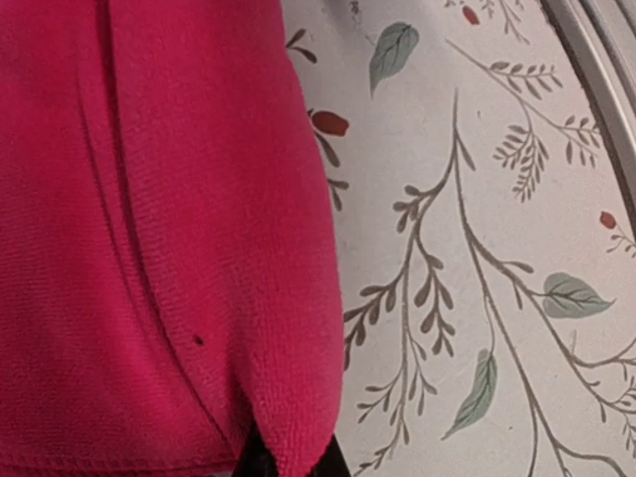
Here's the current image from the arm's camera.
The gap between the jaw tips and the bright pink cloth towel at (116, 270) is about 2.3in.
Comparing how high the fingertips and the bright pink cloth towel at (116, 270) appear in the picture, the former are lower.
